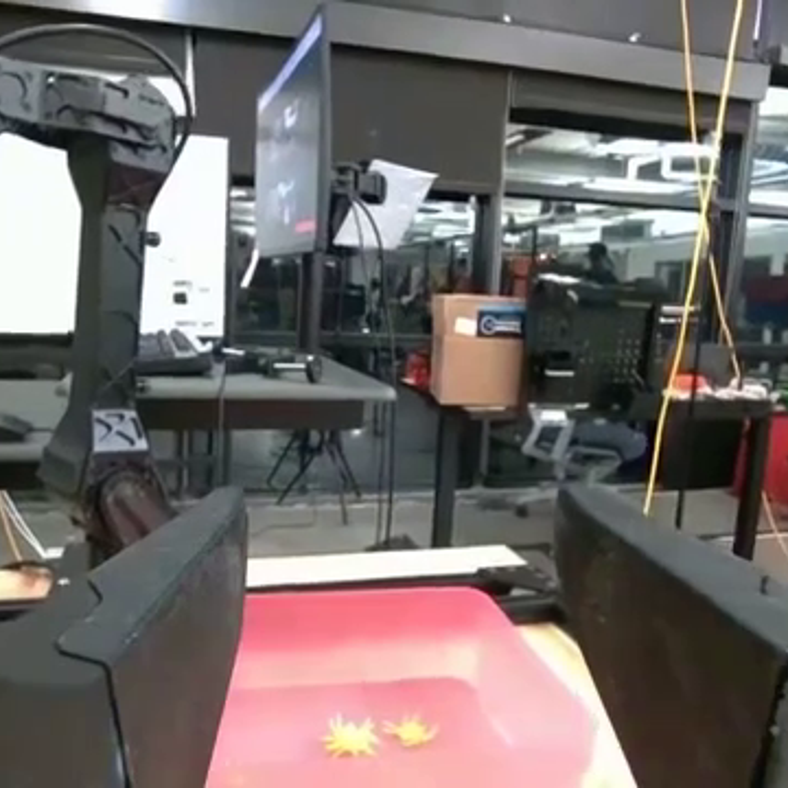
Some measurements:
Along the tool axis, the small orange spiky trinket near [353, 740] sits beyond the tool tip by 24.2 centimetres.
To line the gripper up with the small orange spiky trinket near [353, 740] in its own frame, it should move 0.6 centimetres left and 30.2 centimetres down.
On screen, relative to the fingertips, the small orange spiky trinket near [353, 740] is lower.
